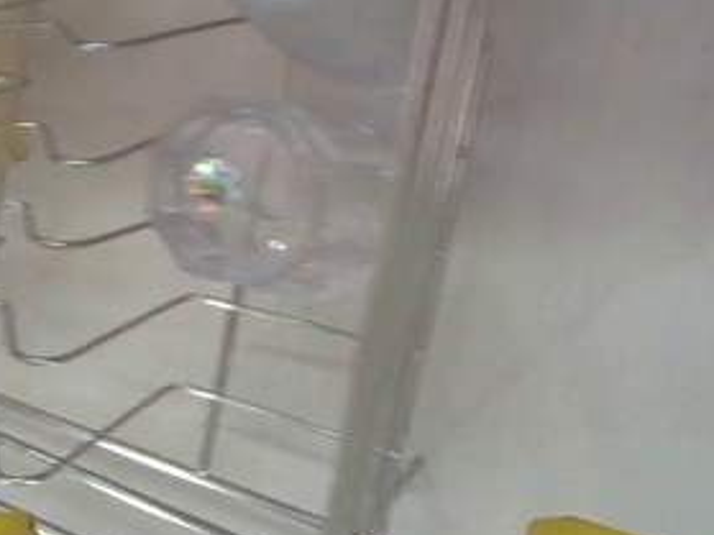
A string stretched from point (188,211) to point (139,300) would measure 130 millimetres.
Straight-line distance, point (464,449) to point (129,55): 187 millimetres.
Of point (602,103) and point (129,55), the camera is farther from point (129,55).
